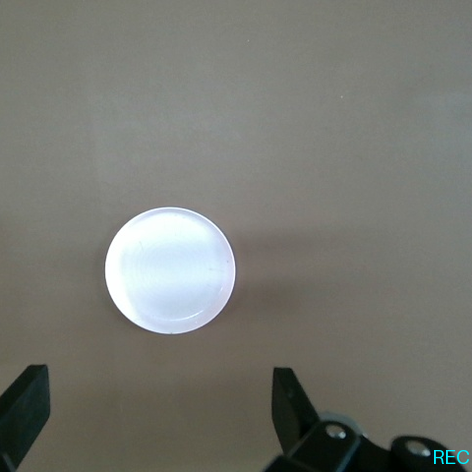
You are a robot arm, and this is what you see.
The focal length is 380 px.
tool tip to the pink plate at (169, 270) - 40cm
